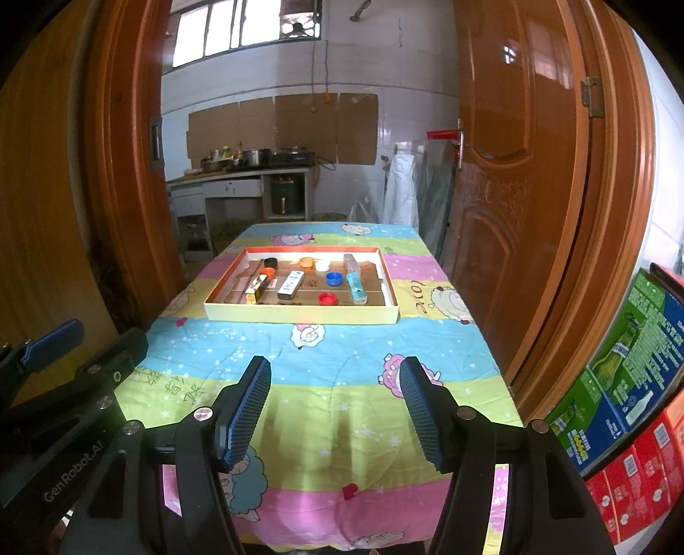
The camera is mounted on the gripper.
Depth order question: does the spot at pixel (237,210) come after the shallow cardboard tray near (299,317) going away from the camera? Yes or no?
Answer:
yes
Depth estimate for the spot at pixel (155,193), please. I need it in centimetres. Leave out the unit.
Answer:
36
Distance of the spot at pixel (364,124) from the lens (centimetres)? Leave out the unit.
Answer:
191
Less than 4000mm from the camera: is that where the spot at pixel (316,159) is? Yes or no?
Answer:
yes
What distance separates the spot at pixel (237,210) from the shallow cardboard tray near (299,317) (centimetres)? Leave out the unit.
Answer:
200
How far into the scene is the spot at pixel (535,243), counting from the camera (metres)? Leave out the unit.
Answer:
0.52
